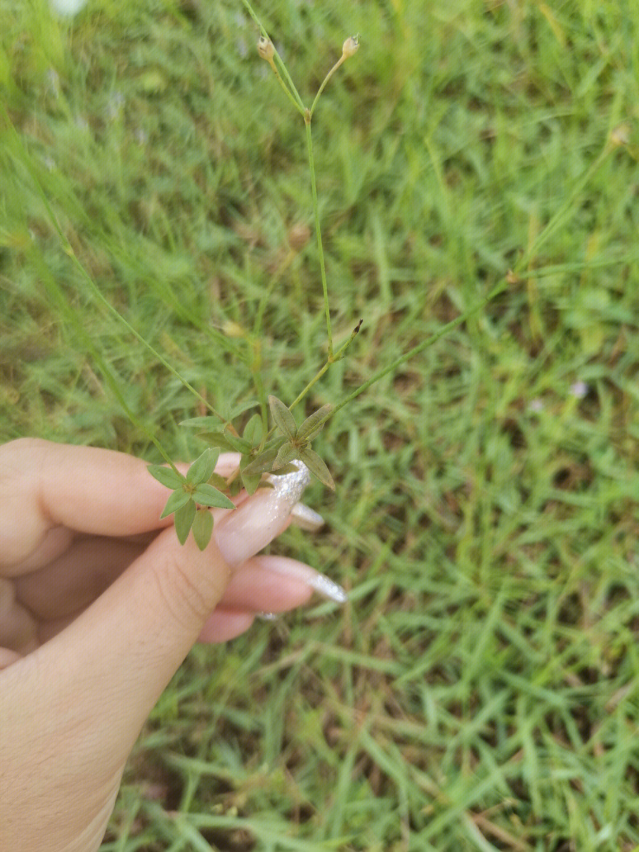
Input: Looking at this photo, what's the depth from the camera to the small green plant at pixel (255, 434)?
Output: 218mm
